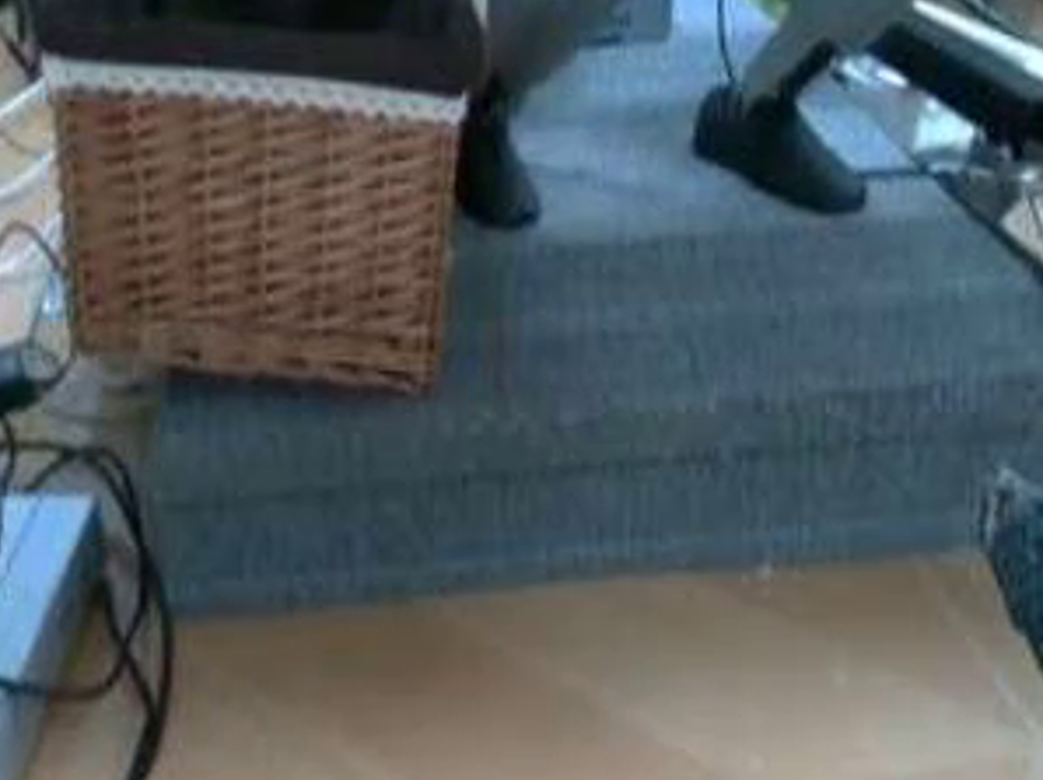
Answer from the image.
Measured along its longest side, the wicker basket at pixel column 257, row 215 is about 285 mm.
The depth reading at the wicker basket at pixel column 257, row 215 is 840 mm.
